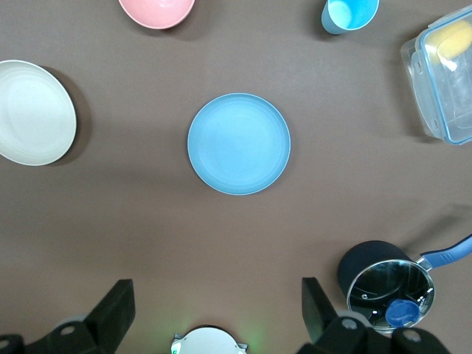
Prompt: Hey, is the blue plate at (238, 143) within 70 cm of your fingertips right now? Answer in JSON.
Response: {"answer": true}

